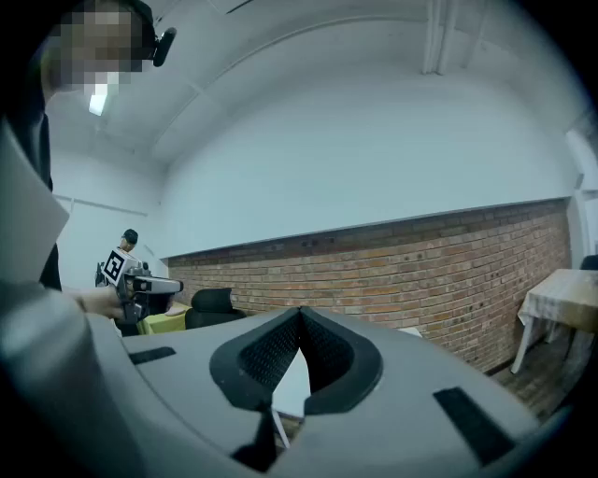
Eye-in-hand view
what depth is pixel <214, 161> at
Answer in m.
Roughly 1.30 meters.
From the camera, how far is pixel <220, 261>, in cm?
About 130 centimeters from the camera.
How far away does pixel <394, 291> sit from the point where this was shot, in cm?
Its depth is about 74 centimeters.
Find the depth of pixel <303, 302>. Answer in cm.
Looks like 95 centimeters.
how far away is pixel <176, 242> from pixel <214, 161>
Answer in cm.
They're about 111 centimeters apart.
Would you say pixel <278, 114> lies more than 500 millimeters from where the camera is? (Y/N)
Y.
